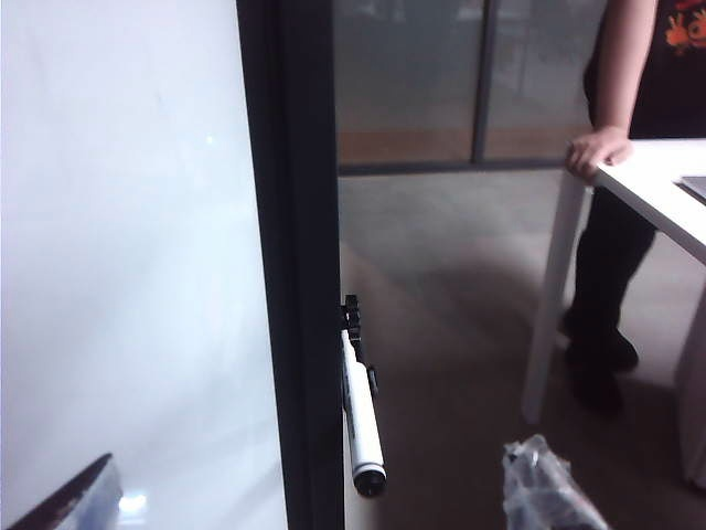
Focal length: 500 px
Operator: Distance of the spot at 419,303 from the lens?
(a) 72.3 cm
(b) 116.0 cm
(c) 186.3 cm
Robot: c
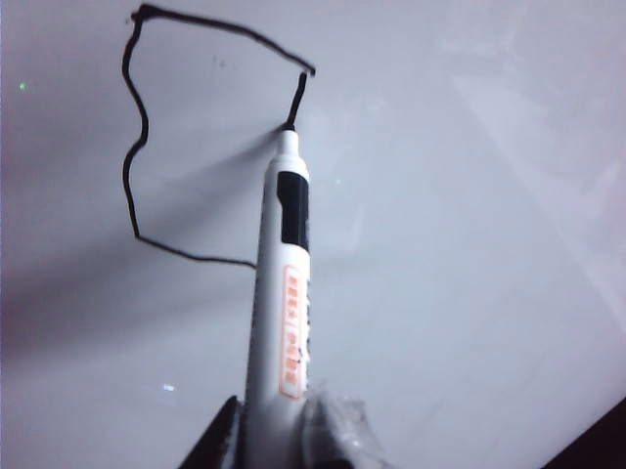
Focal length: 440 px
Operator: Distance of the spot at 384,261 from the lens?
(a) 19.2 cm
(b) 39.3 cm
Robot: a
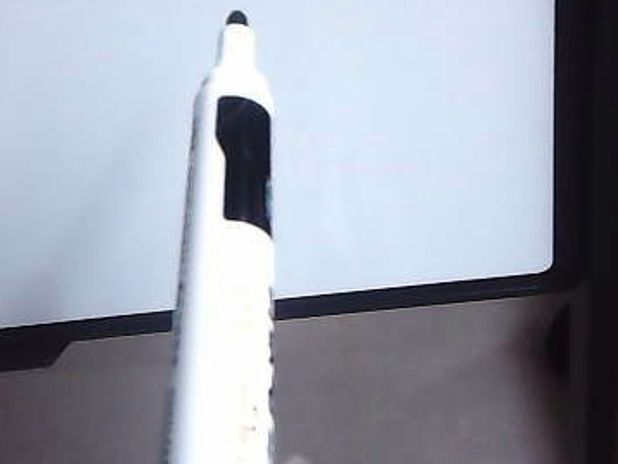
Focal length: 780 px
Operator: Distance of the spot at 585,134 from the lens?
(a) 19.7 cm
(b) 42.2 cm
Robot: b
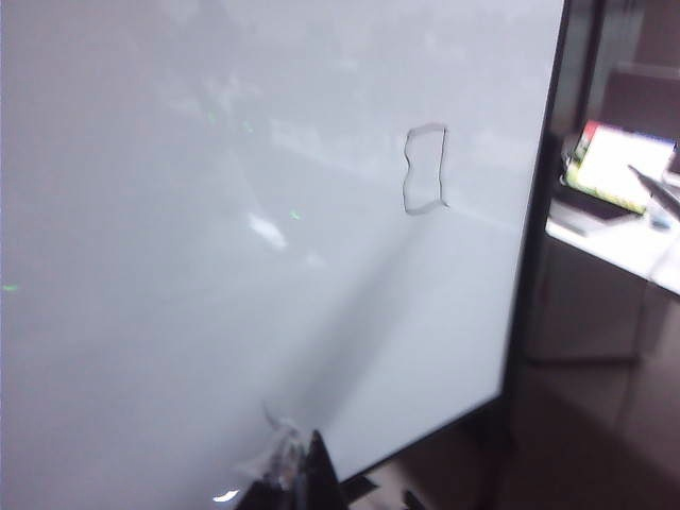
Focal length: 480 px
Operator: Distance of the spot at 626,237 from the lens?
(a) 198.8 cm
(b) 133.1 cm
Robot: b
